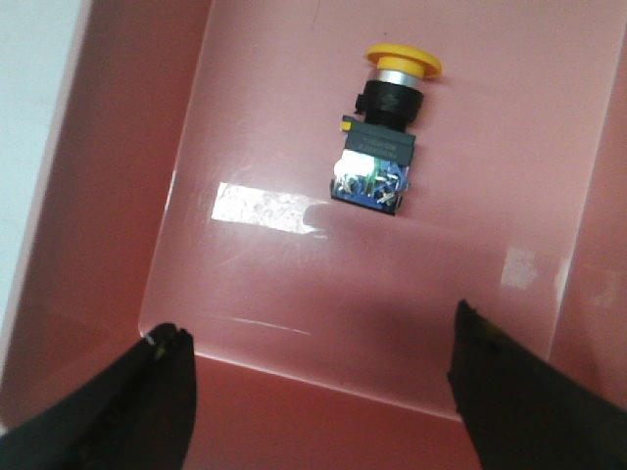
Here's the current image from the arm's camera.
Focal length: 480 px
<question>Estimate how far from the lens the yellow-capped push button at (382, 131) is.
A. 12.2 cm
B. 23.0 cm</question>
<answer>B.</answer>
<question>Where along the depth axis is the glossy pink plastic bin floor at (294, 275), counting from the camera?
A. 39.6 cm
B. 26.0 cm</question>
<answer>B.</answer>
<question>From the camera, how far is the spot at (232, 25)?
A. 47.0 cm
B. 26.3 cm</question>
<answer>B.</answer>
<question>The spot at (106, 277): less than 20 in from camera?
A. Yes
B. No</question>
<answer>A.</answer>
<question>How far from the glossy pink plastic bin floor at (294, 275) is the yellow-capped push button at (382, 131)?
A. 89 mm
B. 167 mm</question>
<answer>A.</answer>
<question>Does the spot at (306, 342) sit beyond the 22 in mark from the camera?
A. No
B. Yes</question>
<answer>A.</answer>
